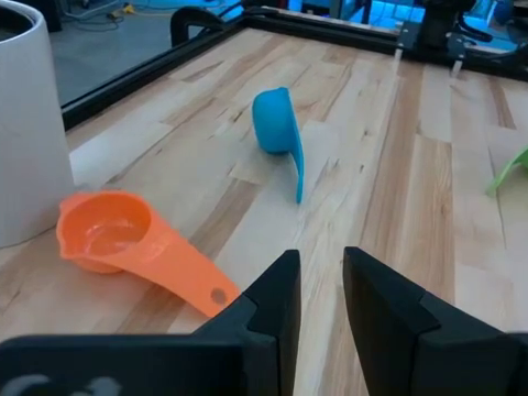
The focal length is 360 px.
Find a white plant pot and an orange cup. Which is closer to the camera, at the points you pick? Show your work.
White plant pot: pixel (2, 172), depth ≈ 22.8 cm
Orange cup: pixel (117, 238), depth ≈ 26.3 cm
Compare the depths: 22.8 < 26.3
Answer: white plant pot
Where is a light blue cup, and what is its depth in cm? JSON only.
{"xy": [274, 111], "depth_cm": 34.2}
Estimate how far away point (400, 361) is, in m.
0.064
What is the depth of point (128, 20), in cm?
337.1
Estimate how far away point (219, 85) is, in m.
0.502
